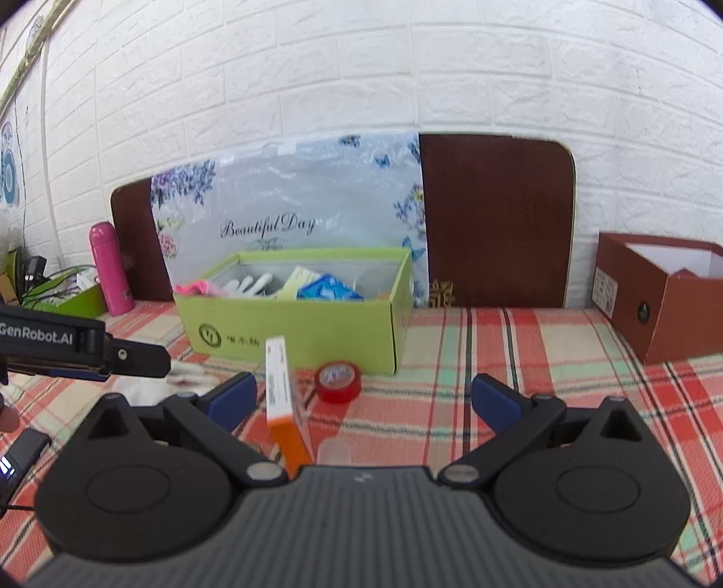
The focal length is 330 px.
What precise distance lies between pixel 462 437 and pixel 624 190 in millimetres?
424

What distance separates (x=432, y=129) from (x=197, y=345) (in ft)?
1.401

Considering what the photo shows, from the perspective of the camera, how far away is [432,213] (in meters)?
0.435

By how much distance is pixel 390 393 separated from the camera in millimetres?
324

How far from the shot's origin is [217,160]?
0.474 metres

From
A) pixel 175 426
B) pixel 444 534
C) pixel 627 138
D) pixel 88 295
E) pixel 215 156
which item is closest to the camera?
pixel 444 534

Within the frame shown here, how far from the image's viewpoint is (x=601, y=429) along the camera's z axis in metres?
0.063

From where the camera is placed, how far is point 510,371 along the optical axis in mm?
323

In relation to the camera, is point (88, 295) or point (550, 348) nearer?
point (550, 348)

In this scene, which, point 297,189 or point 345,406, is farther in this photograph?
point 297,189

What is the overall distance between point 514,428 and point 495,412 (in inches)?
1.40

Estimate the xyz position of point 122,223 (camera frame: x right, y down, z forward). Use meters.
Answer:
(-0.514, -0.148, 0.576)

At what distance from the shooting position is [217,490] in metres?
0.047

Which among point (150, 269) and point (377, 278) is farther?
point (150, 269)

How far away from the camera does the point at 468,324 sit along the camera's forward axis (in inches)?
16.22

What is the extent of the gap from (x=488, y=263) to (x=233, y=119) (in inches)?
17.72

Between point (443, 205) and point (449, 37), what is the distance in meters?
0.244

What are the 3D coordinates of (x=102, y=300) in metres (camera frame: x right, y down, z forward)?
(-0.570, 0.017, 0.575)

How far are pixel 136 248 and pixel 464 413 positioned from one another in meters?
0.674

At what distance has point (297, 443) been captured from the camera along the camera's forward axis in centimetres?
22.3

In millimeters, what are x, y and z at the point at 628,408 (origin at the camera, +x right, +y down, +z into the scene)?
(73, 32, 67)

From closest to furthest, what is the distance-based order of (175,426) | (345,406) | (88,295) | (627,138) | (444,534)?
(444,534), (175,426), (345,406), (627,138), (88,295)

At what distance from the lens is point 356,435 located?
277 mm
